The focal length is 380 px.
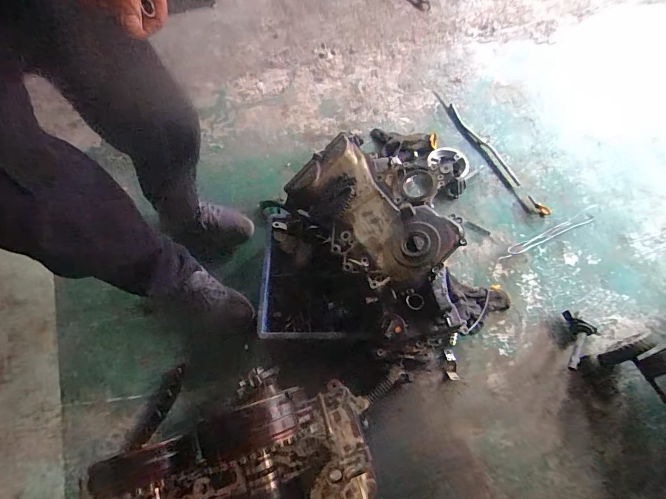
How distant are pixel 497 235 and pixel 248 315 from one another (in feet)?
2.240

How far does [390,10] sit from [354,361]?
1.300 m

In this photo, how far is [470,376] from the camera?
879mm

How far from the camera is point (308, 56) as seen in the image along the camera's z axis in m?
1.357

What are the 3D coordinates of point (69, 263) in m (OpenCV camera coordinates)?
(-0.349, 0.019, 0.512)

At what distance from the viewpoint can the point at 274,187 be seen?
1119 millimetres

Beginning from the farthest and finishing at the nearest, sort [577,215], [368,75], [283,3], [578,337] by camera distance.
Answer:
[283,3]
[368,75]
[577,215]
[578,337]

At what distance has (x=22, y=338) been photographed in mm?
964

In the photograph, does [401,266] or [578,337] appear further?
[578,337]

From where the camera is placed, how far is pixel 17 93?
0.436 metres

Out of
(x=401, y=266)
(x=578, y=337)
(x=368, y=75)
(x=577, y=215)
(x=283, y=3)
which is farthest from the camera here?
(x=283, y=3)

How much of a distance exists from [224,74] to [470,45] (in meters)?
0.882

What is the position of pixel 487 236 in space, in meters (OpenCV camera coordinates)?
(0.417, -0.035, 1.009)

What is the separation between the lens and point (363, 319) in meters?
0.891

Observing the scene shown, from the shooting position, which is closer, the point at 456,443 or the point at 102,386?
the point at 456,443

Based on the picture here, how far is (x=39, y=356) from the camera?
0.946 meters

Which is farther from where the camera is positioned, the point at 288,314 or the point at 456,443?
the point at 288,314

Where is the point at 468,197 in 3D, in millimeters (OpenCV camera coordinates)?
(392, -150, 1087)

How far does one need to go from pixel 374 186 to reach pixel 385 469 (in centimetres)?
61.0

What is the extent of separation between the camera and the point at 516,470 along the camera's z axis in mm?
783

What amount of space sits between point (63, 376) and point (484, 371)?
0.999m

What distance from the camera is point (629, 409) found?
2.634ft

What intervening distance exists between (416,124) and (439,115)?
97 mm
